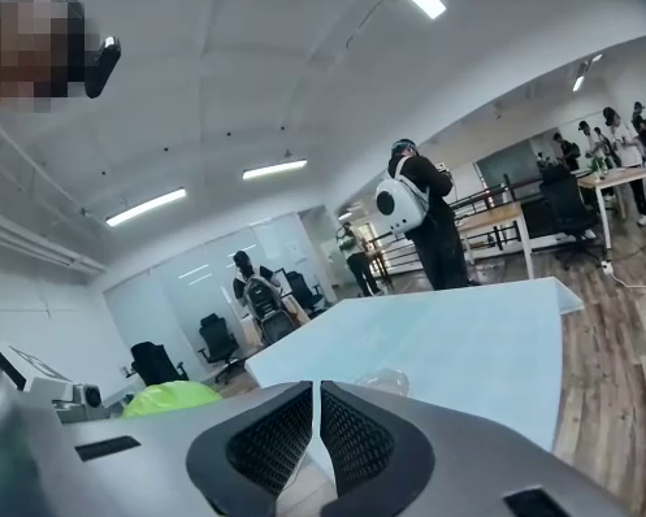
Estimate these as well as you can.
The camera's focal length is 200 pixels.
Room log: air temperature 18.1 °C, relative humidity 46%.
- What depth does the camera see the spot at [290, 114] at? Tell me briefly.
- I'd estimate 2.98 metres.
- What's the z-distance of the spot at [417, 274] from the camera? Tell me briefly.
- I'd say 3.42 metres.
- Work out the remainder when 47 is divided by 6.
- The remainder is 5
- Figure out whether the spot at [384, 379] or the spot at [230, 170] is nearer the camera. Tell me briefly.
- The spot at [384, 379] is nearer the lens.
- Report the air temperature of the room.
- The air temperature of the room is 18.1 °C.
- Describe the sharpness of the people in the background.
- The people in the background look soft and smeared, with little fine detail.
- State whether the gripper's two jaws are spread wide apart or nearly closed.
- Nearly closed
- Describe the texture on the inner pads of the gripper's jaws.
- The dark inner pads have a fine, grid-like texture of small raised bumps.
- Give me the range from the camera to the spot at [207, 303]. Tell me briefly.
- 2.98 metres from the camera.
